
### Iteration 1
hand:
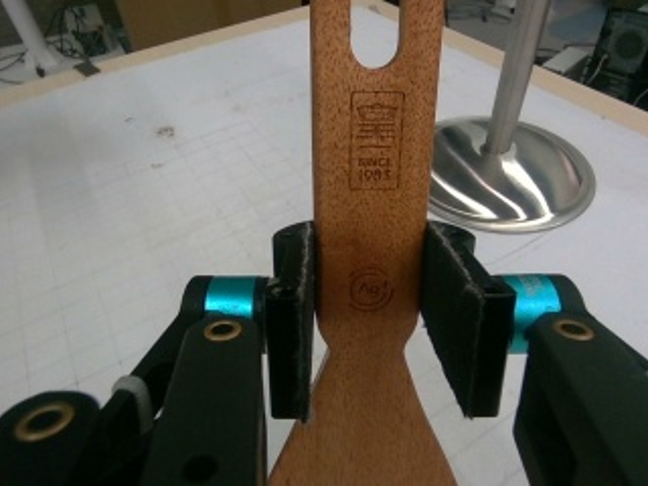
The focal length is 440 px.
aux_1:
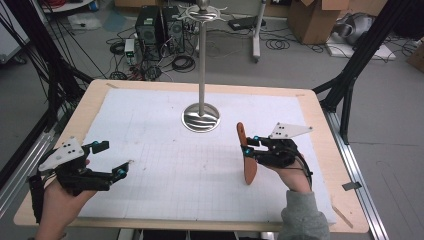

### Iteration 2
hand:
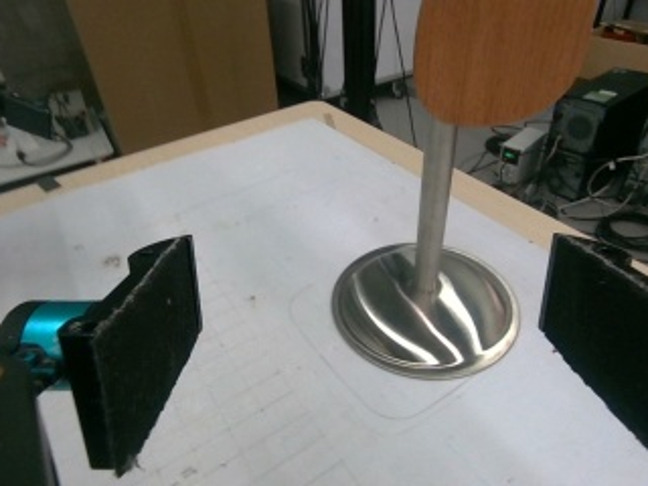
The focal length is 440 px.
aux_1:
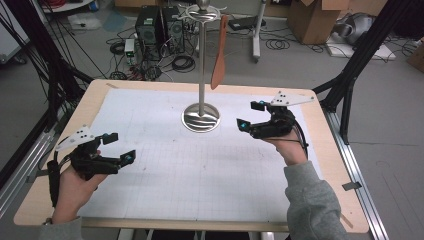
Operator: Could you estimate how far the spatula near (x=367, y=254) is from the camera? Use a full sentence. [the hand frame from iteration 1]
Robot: The camera sees the spatula near (x=367, y=254) at a depth of 0.090m.
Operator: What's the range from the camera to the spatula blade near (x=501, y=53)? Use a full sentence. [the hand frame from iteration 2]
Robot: The depth of the spatula blade near (x=501, y=53) is 0.201m.
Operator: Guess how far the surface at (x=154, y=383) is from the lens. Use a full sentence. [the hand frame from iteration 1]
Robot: Relative to the camera, the surface at (x=154, y=383) sits at a depth of 0.068m.
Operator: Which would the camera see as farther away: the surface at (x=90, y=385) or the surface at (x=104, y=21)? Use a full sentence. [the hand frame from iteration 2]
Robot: As for the surface at (x=90, y=385) and the surface at (x=104, y=21), the farther away is the surface at (x=104, y=21).
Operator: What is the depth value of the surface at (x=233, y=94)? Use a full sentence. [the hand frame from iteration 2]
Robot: The distance between the lens and the surface at (x=233, y=94) is 1.964m.
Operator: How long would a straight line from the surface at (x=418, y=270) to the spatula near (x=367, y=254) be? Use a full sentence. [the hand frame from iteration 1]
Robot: From the surface at (x=418, y=270) to the spatula near (x=367, y=254) it is 0.011m.
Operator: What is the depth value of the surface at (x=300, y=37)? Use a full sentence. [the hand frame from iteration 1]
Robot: The distance from the camera to the surface at (x=300, y=37) is 0.562m.
